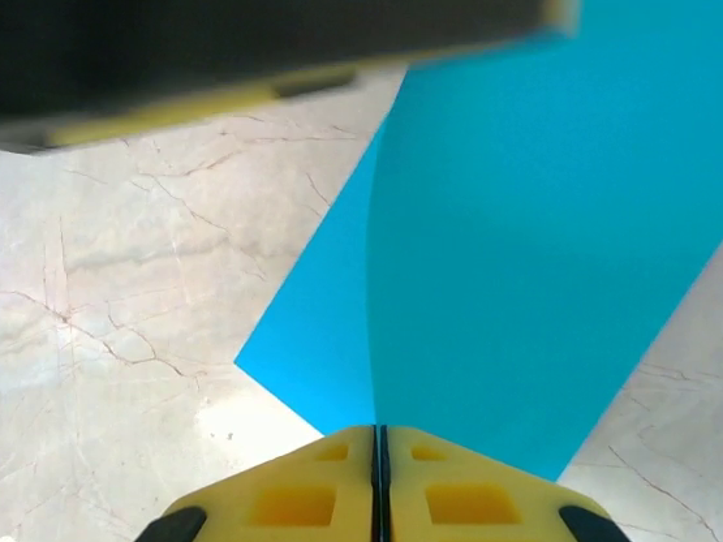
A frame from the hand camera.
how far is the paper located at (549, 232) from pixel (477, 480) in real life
My estimate is 9.1 cm.
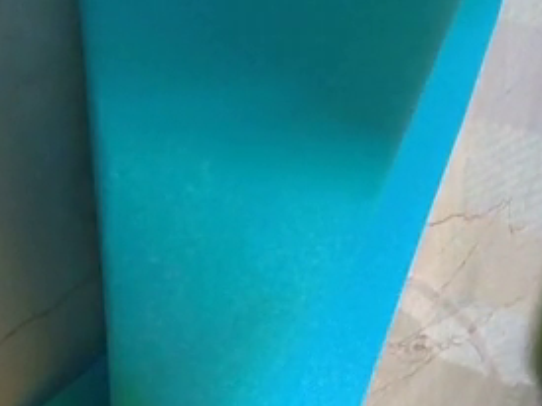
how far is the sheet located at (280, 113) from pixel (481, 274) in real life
My estimate is 13.0 cm.
